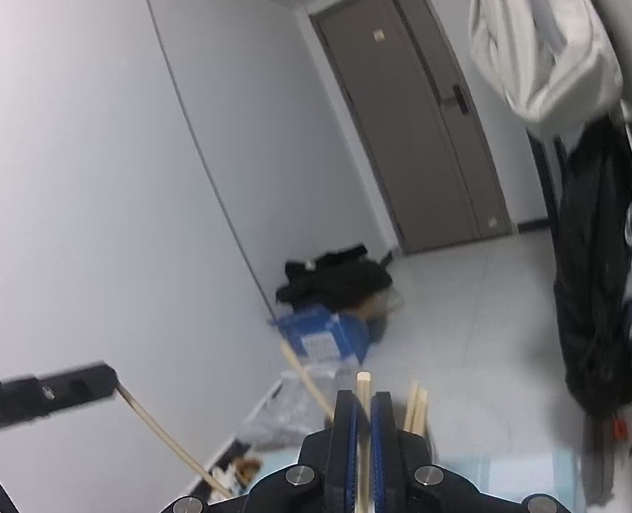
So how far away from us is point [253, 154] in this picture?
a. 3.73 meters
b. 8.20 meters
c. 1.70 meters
c
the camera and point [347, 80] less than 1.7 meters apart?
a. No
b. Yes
a
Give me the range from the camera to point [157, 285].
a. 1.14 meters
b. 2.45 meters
a
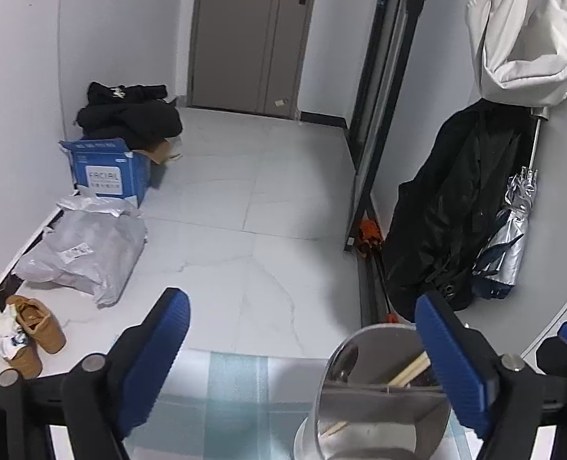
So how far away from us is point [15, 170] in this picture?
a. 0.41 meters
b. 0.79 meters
b
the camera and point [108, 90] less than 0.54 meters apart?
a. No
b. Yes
a
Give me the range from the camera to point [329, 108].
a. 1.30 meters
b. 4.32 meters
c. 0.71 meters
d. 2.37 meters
d
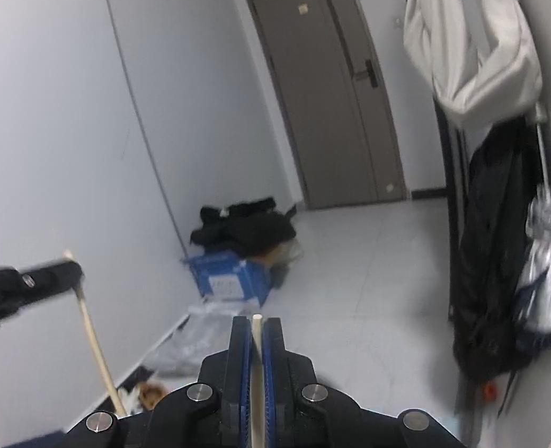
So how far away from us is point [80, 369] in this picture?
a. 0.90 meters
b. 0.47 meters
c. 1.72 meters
a
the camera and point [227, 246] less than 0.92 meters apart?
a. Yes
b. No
b
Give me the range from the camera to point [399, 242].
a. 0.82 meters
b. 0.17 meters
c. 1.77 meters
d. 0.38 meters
c
